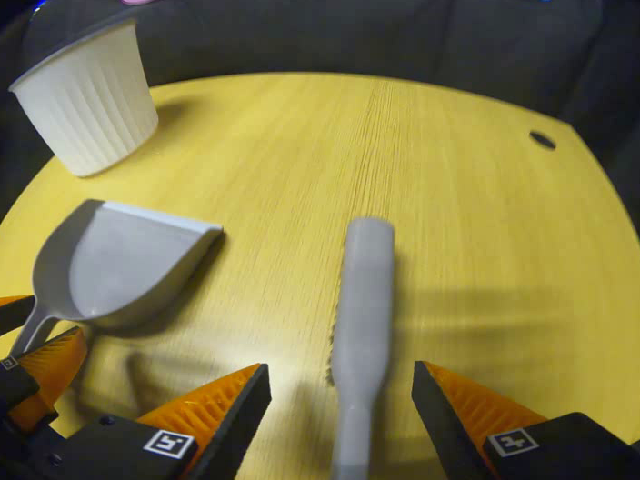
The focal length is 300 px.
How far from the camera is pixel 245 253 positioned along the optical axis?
0.261 meters

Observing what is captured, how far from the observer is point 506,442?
0.053 meters

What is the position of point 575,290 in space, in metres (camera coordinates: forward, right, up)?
(0.227, 0.268, -0.049)

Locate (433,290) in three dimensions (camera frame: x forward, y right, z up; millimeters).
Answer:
(234, 94, -46)

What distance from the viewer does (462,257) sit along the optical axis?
0.251 meters

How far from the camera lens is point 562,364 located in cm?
18.4

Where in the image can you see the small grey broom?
[365, 312]

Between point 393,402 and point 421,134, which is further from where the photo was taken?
point 421,134

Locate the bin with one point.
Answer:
(91,113)

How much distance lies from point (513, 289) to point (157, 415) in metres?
0.284

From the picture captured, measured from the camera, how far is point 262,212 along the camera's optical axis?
287mm

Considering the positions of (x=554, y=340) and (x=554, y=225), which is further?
(x=554, y=225)

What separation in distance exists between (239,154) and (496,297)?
1.074 feet

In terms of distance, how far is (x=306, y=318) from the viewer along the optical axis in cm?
22.4

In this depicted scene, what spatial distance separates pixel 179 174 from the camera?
0.330m

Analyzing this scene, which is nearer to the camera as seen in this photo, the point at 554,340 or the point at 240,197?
the point at 554,340

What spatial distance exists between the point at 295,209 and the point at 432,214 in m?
0.133

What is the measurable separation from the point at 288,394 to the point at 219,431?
12.8 cm

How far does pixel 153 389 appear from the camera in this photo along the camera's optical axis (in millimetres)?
189

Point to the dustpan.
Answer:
[123, 262]
